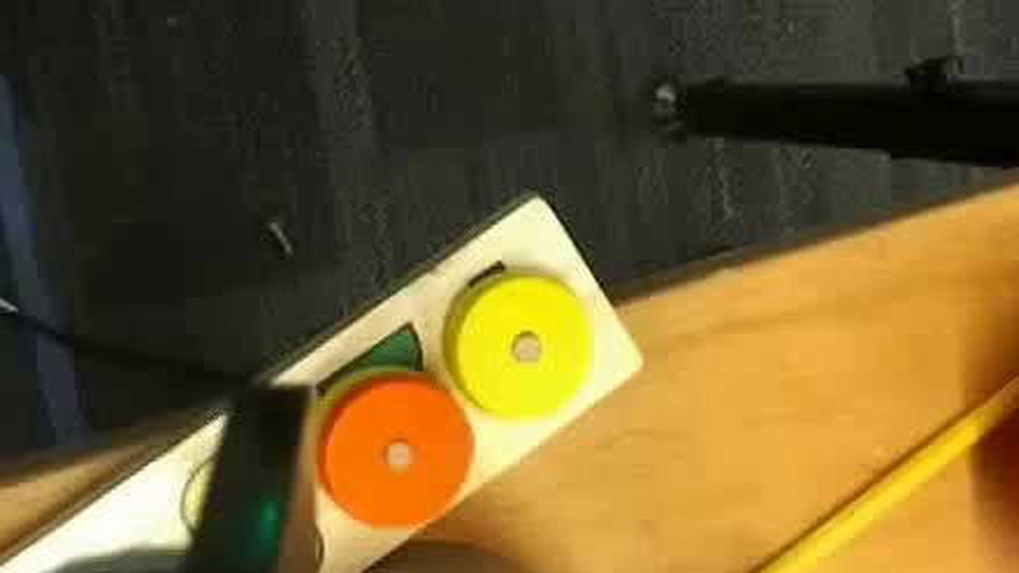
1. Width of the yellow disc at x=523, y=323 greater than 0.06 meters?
No
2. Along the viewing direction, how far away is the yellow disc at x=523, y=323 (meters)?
~0.413 meters
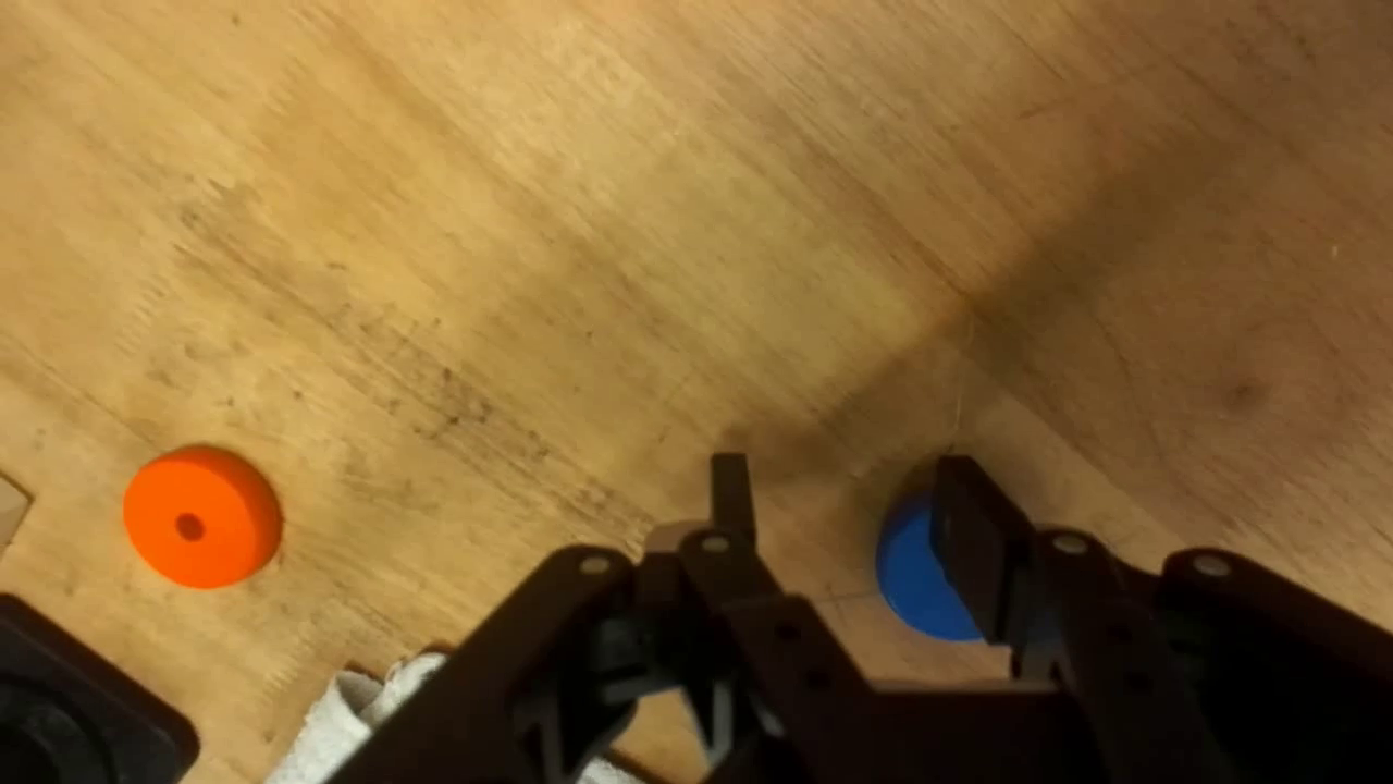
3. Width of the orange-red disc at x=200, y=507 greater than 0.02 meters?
Yes
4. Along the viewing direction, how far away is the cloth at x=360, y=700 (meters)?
~0.217 meters
